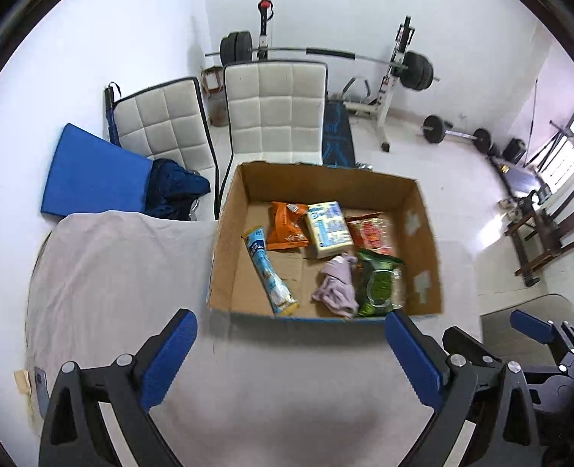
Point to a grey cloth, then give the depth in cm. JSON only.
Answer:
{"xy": [110, 273], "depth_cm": 39.6}

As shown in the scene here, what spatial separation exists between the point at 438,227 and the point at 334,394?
4.695 feet

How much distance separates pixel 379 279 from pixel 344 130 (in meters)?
1.409

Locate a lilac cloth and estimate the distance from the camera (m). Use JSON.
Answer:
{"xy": [337, 284], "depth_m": 0.351}

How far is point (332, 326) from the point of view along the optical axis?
1.216 ft

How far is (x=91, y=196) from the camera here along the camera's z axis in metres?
0.563

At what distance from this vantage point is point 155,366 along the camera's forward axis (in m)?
0.069

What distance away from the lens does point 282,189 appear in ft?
1.477

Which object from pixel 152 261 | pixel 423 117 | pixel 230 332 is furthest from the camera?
pixel 423 117

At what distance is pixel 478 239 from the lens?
1.312 meters

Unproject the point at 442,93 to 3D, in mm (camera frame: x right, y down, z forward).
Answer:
(1507, -1391, 1593)

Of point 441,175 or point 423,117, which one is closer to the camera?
point 441,175

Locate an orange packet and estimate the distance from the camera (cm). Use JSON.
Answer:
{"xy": [288, 226], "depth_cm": 40.1}

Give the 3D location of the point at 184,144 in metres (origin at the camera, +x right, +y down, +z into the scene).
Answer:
(-0.424, -0.372, 0.855)

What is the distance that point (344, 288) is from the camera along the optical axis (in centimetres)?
34.1

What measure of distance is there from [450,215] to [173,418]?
1853mm

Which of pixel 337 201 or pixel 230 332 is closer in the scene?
pixel 230 332

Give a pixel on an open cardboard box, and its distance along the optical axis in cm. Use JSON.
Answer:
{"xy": [227, 227], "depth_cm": 36.4}

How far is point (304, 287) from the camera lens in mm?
400

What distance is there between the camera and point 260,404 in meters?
0.303

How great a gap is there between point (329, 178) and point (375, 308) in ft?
0.791

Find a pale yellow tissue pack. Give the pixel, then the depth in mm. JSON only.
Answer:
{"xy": [328, 229], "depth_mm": 402}

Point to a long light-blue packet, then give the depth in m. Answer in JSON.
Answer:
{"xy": [269, 273], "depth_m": 0.378}
